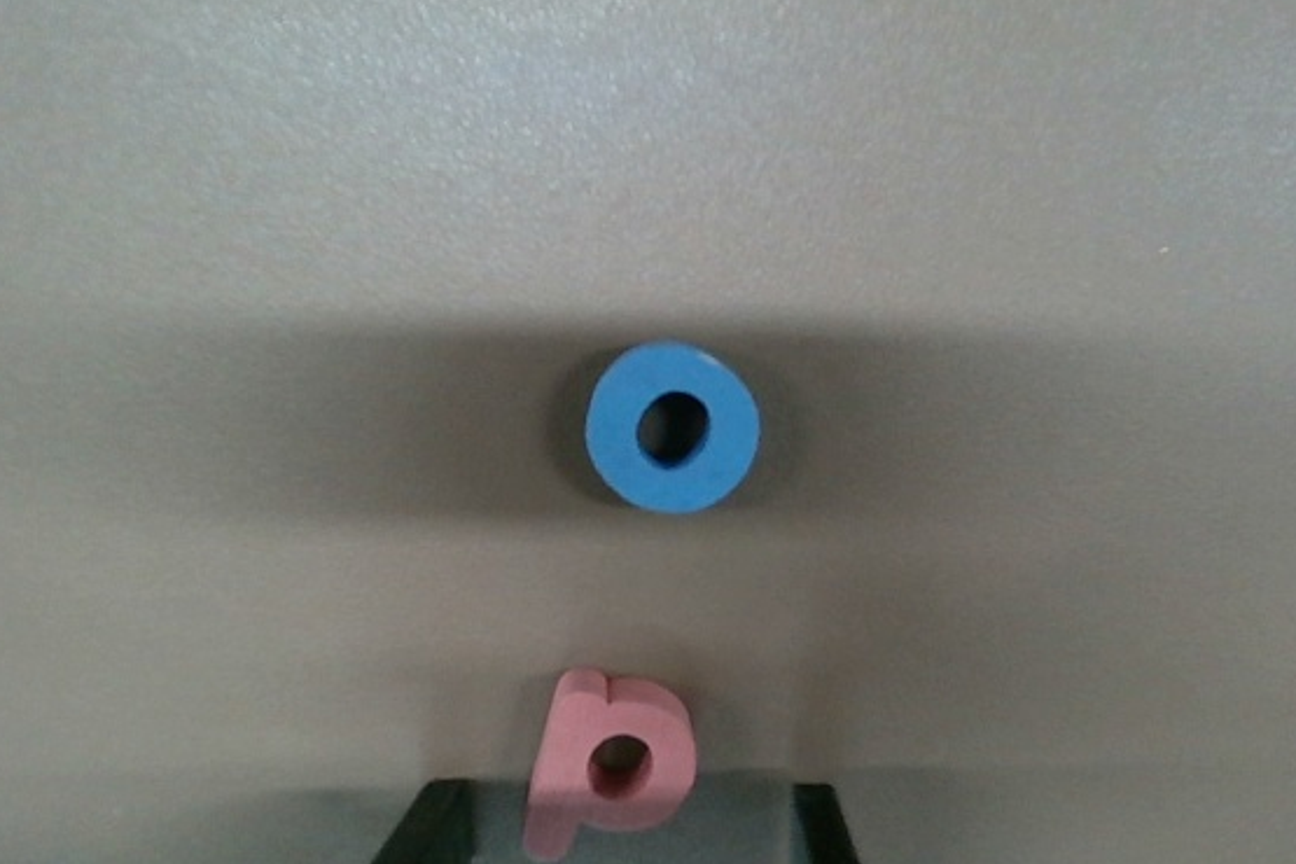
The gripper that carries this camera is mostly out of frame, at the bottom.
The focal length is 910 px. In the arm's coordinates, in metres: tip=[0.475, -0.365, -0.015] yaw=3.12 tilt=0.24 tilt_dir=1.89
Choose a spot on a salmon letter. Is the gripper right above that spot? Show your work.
Salmon letter: pixel (610, 760)
Where the gripper would land: (627, 828)
Offset right in the picture ~ -0.002 m
Offset up in the picture ~ 0.018 m
Picture right, in the arm's axes = (cos(yaw), sin(yaw)) = (cos(3.12), sin(3.12)) = (-1.000, 0.022)
Picture up, in the arm's axes = (-sin(yaw), cos(yaw)) = (-0.022, -1.000)
Move = offset right * picture right + offset up * picture up = -0.002 * (-1.000, 0.022) + 0.018 * (-0.022, -1.000) = (0.002, -0.018) m
Goal = tip + move = (0.475, -0.365) + (0.002, -0.018) = (0.477, -0.383) m
Distance to move = sqrt(0.002**2 + (-0.018)**2) = 0.018 m
Lined up (within 0.02 m)? 0.018 < 0.02, so yes
